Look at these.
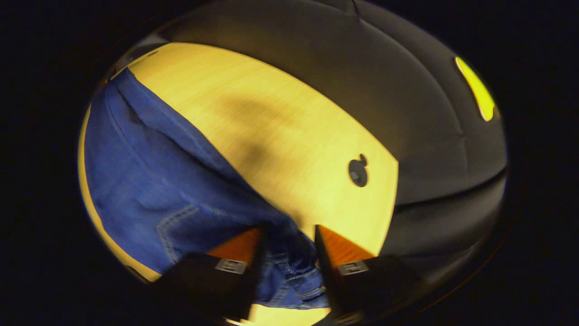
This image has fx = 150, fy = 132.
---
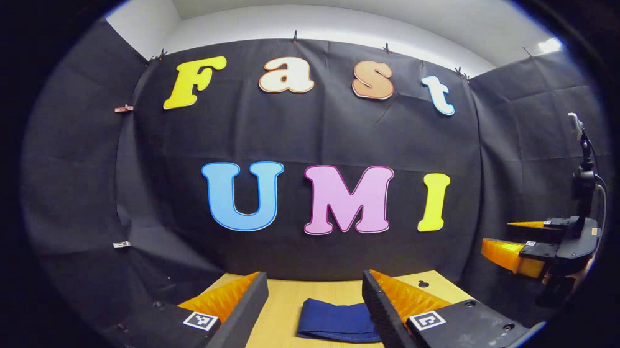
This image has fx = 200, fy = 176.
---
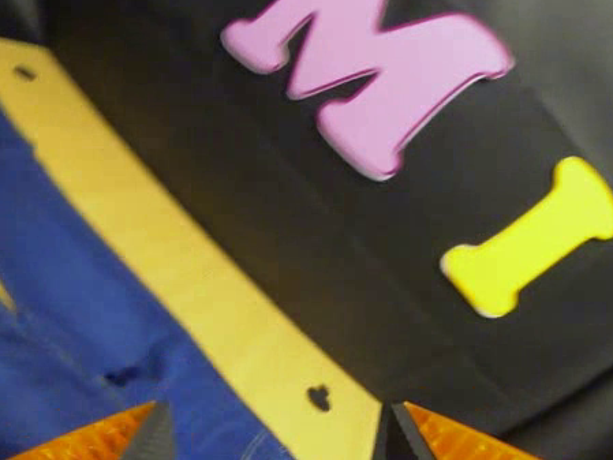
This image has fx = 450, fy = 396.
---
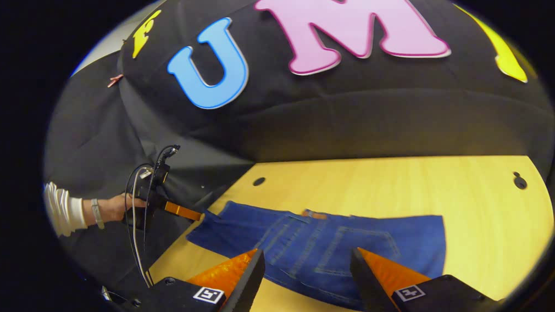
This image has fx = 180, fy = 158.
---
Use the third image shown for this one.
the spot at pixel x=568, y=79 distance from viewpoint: 59 centimeters
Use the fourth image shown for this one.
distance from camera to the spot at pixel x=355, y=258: 11 centimeters
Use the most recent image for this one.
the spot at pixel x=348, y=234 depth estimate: 28 centimeters
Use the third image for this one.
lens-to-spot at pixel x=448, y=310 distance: 72 centimeters
